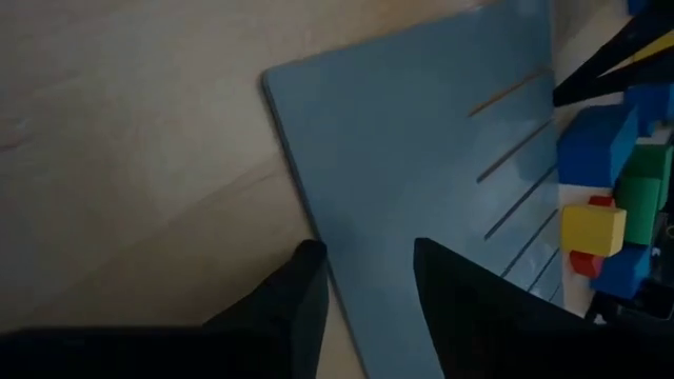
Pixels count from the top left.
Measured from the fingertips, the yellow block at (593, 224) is 0.212m away.
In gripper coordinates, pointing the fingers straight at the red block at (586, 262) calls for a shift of 0.183m to the right and 0.086m down.
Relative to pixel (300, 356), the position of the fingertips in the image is higher.
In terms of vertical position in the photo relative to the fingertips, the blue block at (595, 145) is further up.
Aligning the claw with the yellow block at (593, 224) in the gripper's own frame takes 0.168m to the right and 0.047m down.
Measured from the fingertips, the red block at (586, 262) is 0.242m away.
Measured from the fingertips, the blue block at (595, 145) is 0.185m away.
